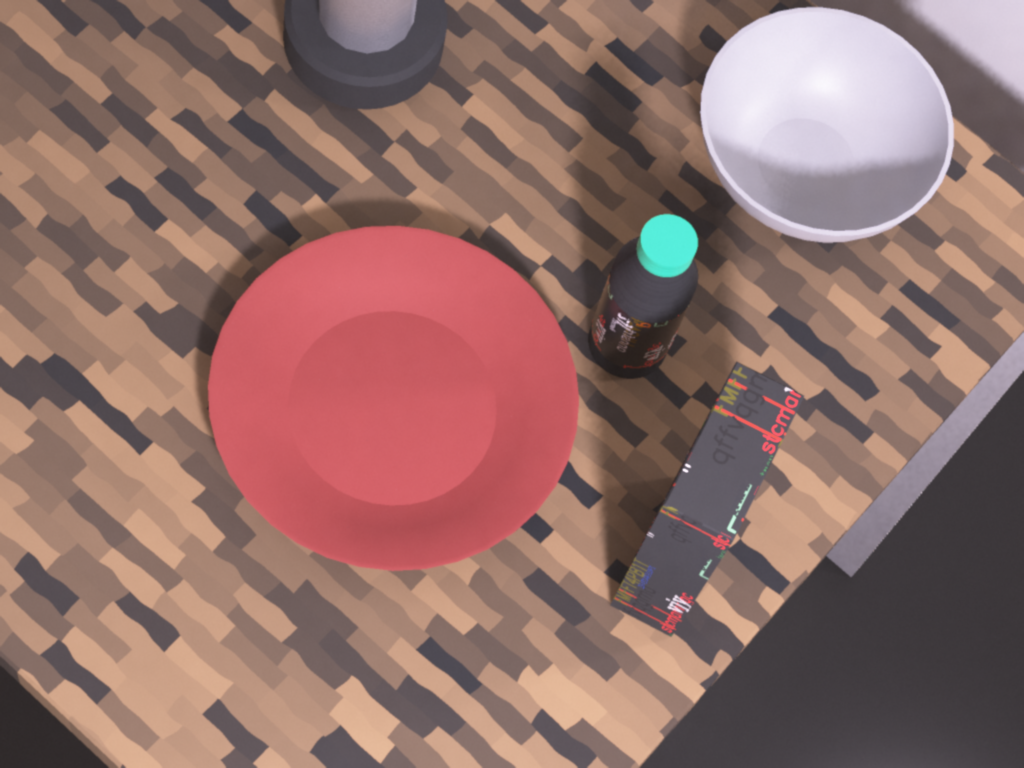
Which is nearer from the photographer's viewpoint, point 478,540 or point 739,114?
point 478,540

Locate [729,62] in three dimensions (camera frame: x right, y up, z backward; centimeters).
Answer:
(12.7, 18.8, -136.1)

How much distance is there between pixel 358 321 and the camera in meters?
1.31

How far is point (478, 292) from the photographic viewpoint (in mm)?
1317

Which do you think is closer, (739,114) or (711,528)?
(711,528)

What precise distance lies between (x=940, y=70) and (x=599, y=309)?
1.369 ft

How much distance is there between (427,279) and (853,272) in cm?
25.3

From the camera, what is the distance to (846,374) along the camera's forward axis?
4.400 feet

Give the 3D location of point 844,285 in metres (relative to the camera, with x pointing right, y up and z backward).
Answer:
(0.195, 0.058, -1.362)

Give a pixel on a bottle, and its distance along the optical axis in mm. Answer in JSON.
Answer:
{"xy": [645, 298], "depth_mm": 1232}

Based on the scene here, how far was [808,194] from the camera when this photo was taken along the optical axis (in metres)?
1.38

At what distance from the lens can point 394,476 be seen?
50.46 inches

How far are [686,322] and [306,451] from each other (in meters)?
0.23

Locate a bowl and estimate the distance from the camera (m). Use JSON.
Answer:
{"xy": [825, 124], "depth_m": 1.397}

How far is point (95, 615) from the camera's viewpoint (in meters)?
1.24

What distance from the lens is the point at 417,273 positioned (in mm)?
1319

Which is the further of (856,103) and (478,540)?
(856,103)

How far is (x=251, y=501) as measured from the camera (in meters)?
1.25
